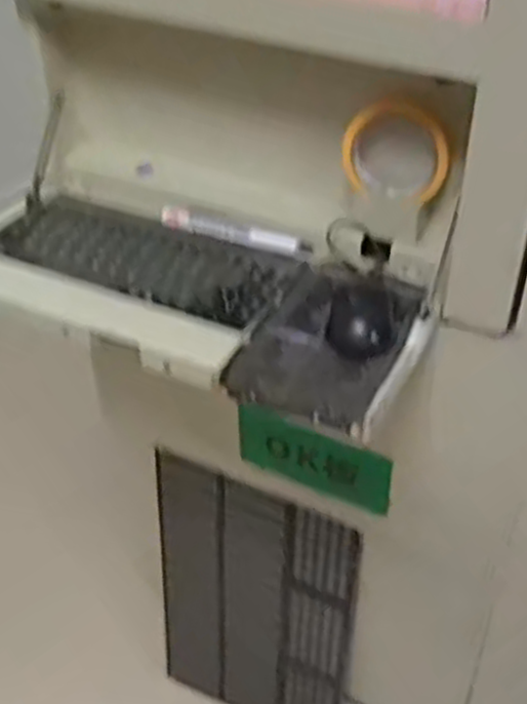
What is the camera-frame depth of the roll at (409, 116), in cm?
74.1
